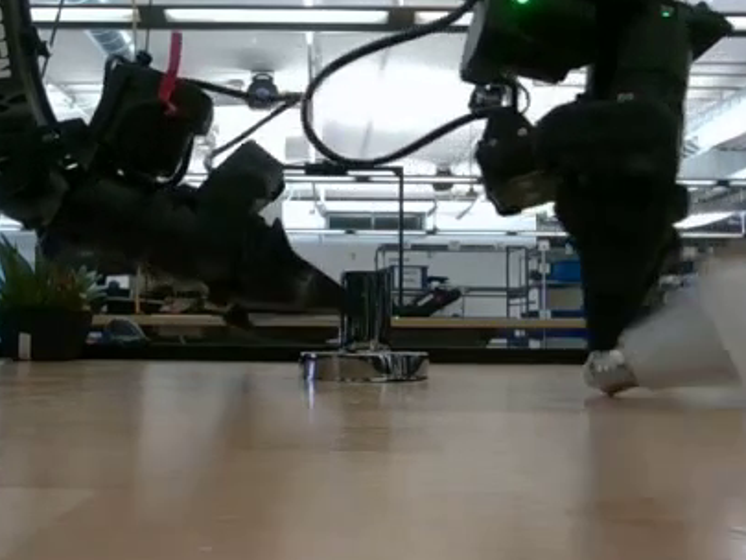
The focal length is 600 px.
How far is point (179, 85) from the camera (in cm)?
41.8
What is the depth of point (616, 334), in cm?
31.8
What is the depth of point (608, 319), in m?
0.320
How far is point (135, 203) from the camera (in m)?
0.399
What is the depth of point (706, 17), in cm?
35.6
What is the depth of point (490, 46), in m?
0.351
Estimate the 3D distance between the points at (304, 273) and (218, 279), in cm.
6.9
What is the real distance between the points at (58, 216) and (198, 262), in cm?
10.2
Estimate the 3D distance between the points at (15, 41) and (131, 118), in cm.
9.5
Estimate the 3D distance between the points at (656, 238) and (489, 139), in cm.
10.6
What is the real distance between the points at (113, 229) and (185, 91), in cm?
10.9
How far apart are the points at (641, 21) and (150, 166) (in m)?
0.322
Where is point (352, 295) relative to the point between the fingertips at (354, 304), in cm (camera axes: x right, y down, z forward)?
-0.1, -0.7, -0.5
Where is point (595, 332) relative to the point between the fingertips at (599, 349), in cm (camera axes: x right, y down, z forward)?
-0.5, -1.0, -0.7
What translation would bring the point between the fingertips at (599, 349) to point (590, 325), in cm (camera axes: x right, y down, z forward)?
-0.8, -1.4, -0.6
